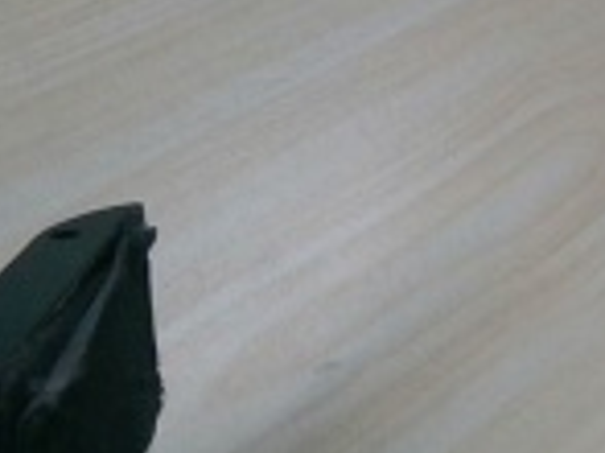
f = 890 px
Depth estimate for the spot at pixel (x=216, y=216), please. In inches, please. 6.7 inches
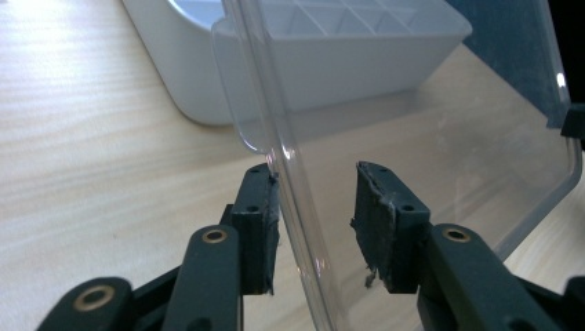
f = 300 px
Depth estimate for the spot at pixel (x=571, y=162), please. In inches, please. 10.4 inches
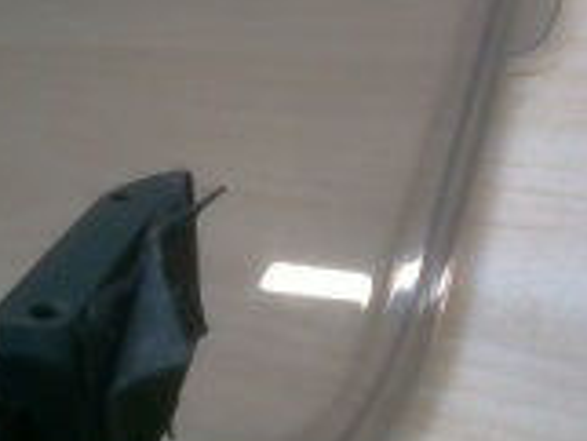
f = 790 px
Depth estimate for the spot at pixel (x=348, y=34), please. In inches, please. 7.3 inches
